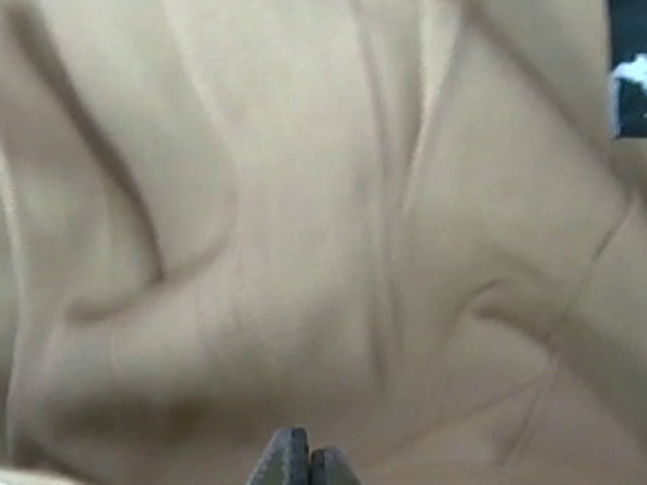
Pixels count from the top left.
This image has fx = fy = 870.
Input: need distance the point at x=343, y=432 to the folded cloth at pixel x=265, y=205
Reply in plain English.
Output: 6.6 centimetres or so.
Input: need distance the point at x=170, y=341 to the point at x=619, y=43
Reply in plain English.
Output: 14.6 centimetres or so.
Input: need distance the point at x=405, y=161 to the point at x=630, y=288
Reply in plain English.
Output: 6.3 centimetres or so.
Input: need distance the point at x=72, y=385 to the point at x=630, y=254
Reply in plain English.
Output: 16.5 centimetres or so.
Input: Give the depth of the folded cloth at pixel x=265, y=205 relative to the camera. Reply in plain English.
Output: Roughly 23.7 centimetres from the viewpoint.
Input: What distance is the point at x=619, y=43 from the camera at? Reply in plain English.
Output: It's 23.7 centimetres away.
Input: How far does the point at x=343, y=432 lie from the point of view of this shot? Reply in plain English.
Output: Approximately 23.9 centimetres.
